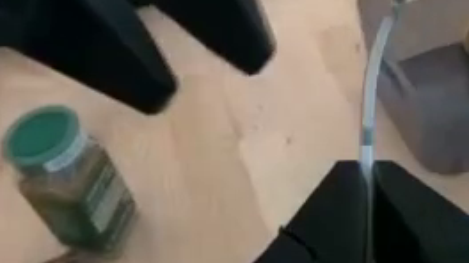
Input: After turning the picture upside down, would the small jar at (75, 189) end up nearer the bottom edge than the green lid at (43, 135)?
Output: no
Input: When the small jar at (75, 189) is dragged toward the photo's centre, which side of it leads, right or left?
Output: right
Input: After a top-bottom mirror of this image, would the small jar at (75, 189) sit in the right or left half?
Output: left
